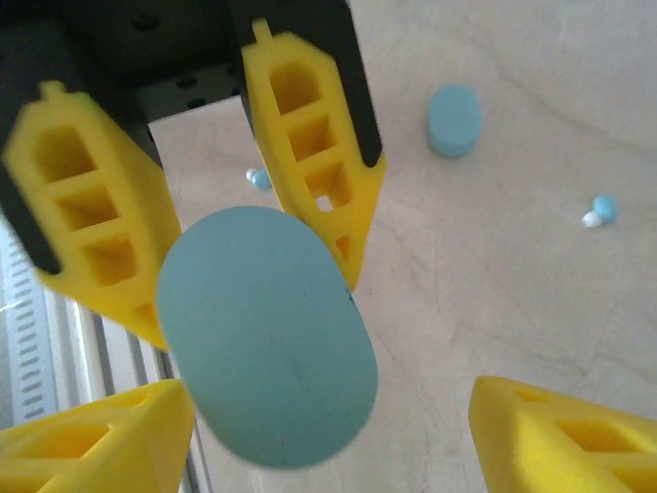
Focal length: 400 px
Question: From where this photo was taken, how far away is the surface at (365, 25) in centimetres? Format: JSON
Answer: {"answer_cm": 40.7}

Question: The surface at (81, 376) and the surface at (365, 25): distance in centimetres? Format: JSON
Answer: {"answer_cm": 42.1}

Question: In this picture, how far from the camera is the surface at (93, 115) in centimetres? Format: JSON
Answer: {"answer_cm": 8.0}

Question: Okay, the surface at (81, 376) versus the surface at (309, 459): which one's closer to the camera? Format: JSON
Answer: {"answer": "surface at (309, 459)"}

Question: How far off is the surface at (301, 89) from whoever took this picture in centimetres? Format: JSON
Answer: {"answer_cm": 9.4}

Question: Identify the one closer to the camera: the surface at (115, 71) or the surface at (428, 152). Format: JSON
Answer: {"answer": "surface at (115, 71)"}

